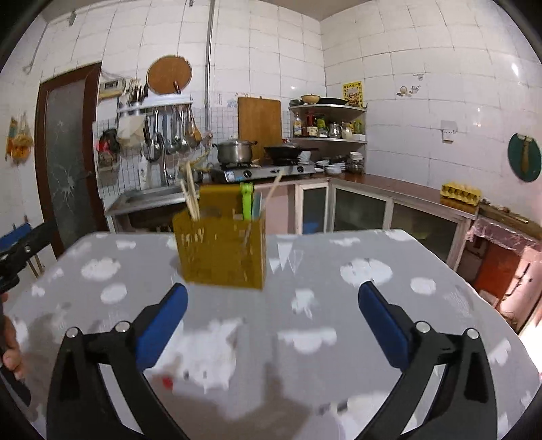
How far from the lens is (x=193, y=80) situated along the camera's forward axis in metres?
1.311

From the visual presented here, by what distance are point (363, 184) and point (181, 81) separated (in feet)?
5.188

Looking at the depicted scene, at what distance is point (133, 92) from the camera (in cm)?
104.4

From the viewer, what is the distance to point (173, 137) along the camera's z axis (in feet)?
4.442

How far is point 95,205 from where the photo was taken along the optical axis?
1.197 meters

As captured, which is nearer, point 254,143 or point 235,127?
point 254,143

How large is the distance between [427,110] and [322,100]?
3.150 feet

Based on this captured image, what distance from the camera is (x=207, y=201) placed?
38.6 centimetres

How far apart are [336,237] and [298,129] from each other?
65.03 inches

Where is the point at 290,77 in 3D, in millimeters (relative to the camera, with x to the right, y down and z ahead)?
(193, -1463, 1740)

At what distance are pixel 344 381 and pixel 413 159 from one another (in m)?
1.796

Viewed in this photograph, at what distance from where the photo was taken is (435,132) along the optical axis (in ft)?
3.776

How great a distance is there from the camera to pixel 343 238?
518 mm

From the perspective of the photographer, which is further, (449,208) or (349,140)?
(349,140)

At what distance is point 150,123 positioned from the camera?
1.227 m

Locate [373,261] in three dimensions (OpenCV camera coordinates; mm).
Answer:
(224, 86, 417)

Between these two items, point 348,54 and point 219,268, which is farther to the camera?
point 348,54

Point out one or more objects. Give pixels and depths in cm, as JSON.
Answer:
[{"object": "table", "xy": [339, 305], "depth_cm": 30.4}, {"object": "holder", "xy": [222, 252], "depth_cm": 33.5}]
